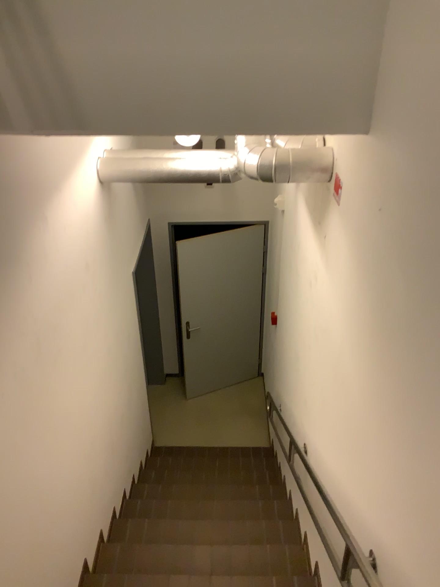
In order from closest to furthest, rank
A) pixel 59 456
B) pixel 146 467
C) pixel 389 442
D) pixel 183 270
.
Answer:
pixel 389 442 < pixel 59 456 < pixel 146 467 < pixel 183 270

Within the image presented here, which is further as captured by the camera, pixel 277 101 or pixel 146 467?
pixel 146 467

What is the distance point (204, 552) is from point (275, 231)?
282cm

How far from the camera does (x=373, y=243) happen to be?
4.94 ft

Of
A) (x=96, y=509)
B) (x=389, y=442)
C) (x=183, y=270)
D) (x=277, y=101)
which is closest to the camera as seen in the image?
(x=389, y=442)

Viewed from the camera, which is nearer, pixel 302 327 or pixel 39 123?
pixel 39 123

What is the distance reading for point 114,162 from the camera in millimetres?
2861

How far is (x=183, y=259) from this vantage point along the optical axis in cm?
461

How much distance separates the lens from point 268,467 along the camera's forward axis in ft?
13.6

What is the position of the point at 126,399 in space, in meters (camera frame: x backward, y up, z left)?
(-3.53, -0.81, 0.68)

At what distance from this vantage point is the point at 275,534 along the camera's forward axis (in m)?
2.94

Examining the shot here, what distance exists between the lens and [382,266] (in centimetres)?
142

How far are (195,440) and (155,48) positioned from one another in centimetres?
406

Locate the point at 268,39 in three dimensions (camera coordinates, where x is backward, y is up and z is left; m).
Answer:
(-1.40, 0.71, -0.14)

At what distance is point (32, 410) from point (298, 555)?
69.9 inches

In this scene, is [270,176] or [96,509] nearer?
[270,176]

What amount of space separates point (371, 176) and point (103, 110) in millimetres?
861

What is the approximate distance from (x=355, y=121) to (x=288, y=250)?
1.92 m

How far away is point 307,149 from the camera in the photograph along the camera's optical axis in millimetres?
2074

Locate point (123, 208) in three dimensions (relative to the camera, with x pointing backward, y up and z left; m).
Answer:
(-3.57, 0.58, 0.70)

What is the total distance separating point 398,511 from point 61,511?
1.48 metres

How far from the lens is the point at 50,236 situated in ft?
6.63

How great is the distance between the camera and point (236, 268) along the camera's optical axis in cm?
495
